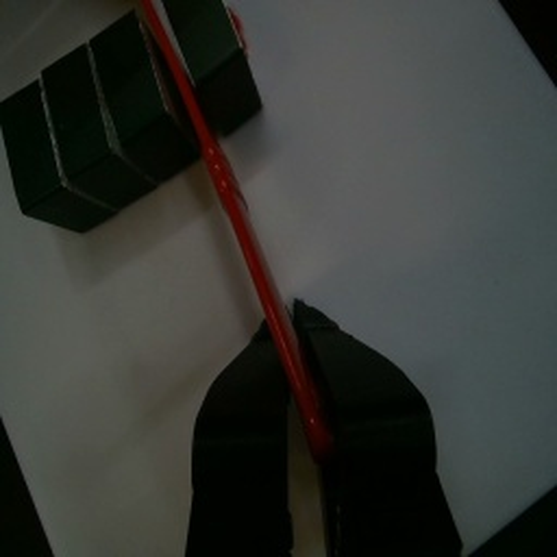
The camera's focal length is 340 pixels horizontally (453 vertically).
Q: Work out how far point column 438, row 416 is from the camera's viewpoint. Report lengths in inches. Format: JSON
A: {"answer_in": 5.2}
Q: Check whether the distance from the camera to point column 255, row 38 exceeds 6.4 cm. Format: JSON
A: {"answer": true}
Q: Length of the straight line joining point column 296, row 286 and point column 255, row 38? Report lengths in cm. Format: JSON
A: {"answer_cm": 8.8}
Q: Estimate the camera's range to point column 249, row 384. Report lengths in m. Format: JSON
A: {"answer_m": 0.085}
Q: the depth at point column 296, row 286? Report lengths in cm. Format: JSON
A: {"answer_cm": 14.3}
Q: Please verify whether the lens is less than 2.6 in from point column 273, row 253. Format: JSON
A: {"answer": false}
